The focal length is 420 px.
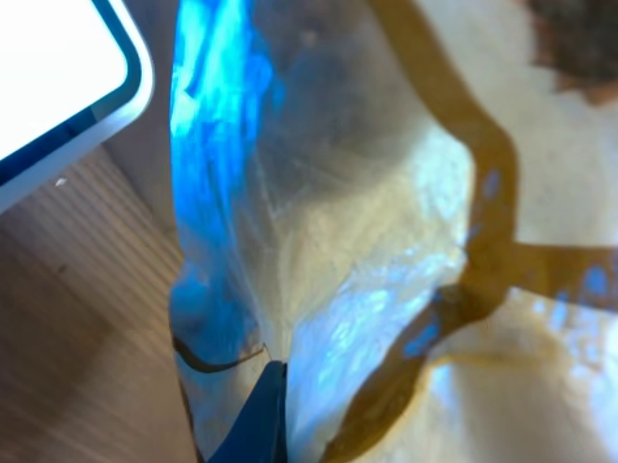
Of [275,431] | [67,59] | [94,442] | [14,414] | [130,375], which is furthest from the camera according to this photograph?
[130,375]

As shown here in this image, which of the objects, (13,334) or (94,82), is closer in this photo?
(94,82)

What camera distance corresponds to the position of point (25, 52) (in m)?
0.134

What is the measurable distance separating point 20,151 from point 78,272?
10.7 centimetres

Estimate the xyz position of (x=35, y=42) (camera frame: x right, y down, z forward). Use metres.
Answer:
(-0.088, -0.061, 0.136)

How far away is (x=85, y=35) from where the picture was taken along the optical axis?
0.148m

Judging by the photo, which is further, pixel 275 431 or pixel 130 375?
pixel 130 375

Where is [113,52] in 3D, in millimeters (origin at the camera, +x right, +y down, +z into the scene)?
(-72, -66, 156)

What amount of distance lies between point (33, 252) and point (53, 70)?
0.338 feet

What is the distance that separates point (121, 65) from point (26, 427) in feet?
0.542

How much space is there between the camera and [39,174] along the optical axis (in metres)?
0.141

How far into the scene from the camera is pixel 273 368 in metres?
0.087

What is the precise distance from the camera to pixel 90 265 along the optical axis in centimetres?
23.3

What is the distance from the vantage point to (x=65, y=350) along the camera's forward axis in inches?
8.40

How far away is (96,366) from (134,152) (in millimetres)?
128

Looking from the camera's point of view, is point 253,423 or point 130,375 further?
point 130,375

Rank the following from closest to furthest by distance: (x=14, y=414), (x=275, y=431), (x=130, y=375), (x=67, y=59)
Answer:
1. (x=275, y=431)
2. (x=67, y=59)
3. (x=14, y=414)
4. (x=130, y=375)

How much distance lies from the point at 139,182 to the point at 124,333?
0.093 metres

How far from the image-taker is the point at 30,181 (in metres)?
0.138

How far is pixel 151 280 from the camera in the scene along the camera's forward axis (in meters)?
0.271

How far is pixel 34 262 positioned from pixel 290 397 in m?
0.184

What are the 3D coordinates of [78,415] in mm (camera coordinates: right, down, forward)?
(-117, 94, 215)

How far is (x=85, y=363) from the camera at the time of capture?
0.222 meters
